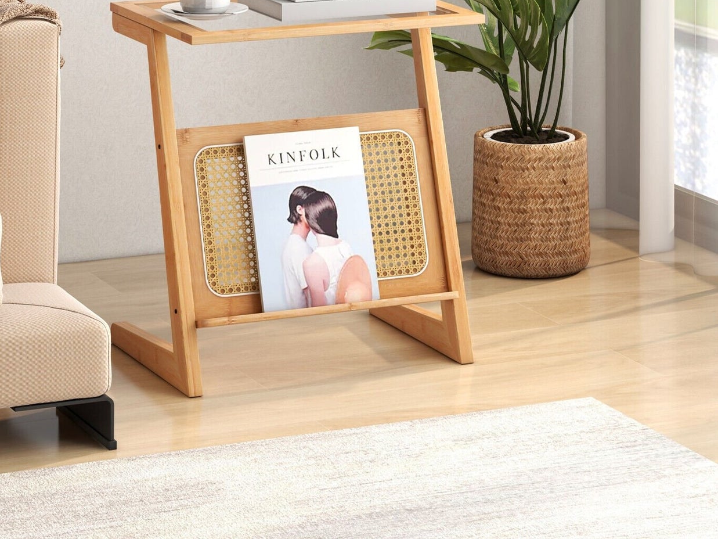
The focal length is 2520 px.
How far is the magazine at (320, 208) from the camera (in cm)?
485.6
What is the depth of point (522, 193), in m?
5.999
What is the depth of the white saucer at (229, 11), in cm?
476.3
